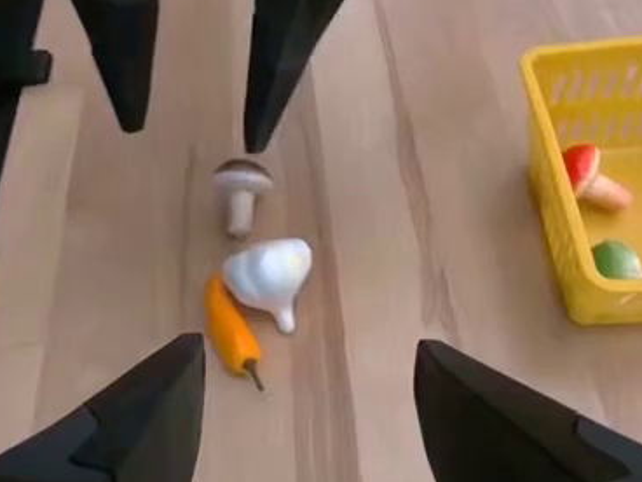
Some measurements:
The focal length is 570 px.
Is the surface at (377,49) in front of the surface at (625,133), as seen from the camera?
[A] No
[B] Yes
A
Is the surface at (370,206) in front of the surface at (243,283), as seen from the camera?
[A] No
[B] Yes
A
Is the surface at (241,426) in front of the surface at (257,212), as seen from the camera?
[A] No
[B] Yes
B
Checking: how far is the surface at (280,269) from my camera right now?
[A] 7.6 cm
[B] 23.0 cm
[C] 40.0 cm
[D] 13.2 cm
B
